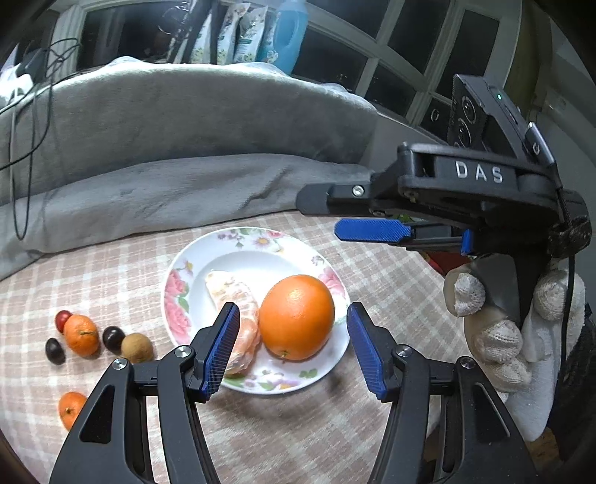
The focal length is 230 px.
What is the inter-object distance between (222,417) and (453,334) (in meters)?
0.326

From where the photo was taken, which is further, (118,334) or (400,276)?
(400,276)

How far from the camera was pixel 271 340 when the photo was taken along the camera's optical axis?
0.166m

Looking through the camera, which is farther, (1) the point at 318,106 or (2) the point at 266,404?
(1) the point at 318,106

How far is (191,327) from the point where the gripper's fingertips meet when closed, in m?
0.102

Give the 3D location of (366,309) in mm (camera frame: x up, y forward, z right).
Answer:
(-77, 267, 90)

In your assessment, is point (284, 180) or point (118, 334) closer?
point (118, 334)

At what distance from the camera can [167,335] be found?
0.588 ft

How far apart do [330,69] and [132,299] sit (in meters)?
1.409

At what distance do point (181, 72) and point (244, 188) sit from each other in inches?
7.31

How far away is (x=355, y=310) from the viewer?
4.32 inches

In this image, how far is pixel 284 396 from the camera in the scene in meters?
0.169

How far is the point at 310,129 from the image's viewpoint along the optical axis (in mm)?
341

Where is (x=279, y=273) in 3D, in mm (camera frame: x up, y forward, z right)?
(-30, 259, -16)

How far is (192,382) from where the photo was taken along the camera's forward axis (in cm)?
6.3

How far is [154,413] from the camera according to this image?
0.123m

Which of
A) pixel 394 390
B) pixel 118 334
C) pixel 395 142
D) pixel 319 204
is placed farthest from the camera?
pixel 395 142

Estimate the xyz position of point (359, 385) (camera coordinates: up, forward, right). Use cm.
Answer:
(-13.7, 19.1, 6.5)

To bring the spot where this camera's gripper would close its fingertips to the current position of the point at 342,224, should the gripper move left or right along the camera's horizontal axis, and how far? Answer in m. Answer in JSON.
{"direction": "right", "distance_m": 0.039}

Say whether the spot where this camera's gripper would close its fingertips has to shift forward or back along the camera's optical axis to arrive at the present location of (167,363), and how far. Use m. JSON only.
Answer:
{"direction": "back", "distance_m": 0.065}

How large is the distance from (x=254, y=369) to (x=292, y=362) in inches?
1.31

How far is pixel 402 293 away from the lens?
12.05 inches

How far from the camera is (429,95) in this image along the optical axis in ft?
4.524

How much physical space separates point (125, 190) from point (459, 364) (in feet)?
1.049

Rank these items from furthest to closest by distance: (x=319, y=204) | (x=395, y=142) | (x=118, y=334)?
(x=395, y=142) → (x=118, y=334) → (x=319, y=204)

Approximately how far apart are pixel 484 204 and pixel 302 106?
1.026 ft

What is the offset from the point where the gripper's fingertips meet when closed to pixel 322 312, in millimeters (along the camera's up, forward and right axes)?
(-15, 39, 22)
